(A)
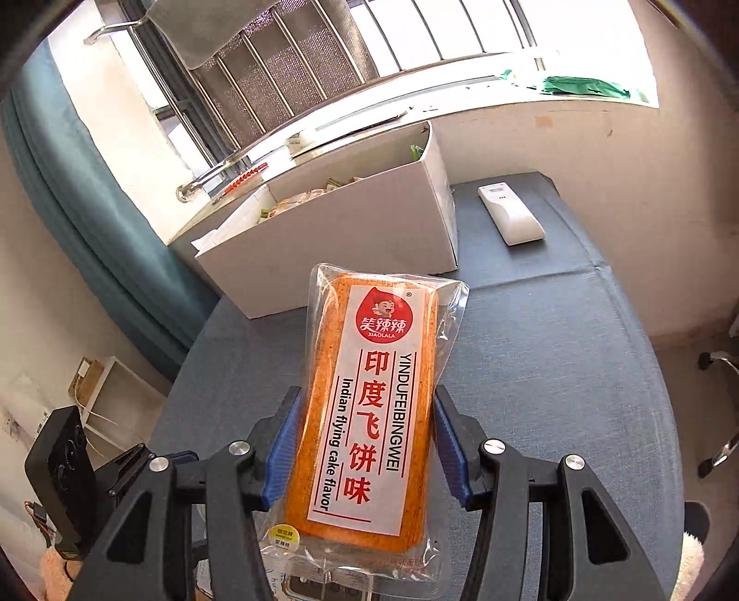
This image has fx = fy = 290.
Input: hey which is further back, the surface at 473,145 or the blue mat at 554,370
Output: The surface at 473,145.
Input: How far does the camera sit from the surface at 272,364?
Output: Approx. 295 mm.
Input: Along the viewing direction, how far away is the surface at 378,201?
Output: Approx. 225 mm.
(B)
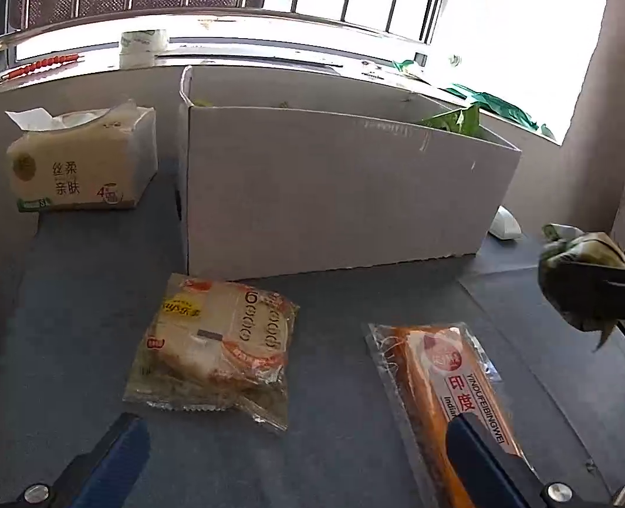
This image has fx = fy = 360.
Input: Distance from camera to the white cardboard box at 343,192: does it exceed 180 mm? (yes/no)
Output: Yes.
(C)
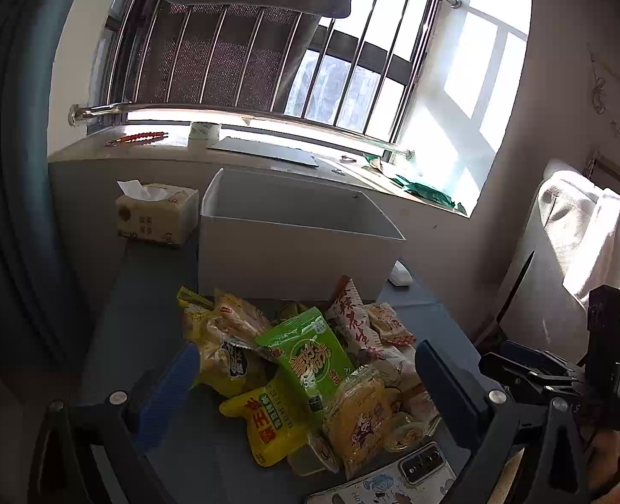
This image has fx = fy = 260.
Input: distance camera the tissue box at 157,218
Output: Approx. 367 mm.
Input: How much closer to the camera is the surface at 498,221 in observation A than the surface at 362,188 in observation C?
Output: 306 mm.
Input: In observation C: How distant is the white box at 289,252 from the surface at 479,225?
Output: Approx. 746 mm.
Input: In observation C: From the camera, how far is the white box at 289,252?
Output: Approx. 327 mm.
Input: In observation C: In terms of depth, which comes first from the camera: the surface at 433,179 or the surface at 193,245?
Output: The surface at 193,245.
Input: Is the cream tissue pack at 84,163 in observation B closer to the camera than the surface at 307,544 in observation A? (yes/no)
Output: No.
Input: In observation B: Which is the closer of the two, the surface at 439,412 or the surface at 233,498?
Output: The surface at 233,498.
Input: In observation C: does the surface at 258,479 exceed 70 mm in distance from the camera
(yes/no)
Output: Yes.
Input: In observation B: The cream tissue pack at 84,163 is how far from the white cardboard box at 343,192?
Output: Approx. 220 mm.
